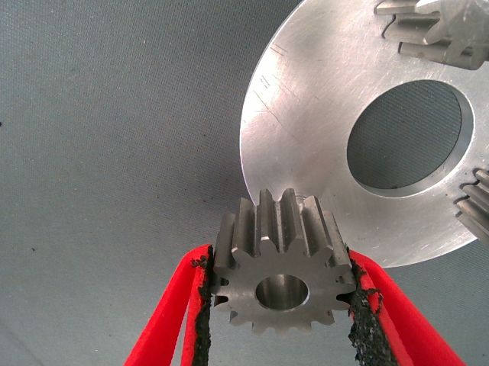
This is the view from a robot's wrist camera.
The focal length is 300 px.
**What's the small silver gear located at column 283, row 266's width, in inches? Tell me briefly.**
1.4in or so.

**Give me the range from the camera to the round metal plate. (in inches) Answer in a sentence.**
It's 4.2in away.

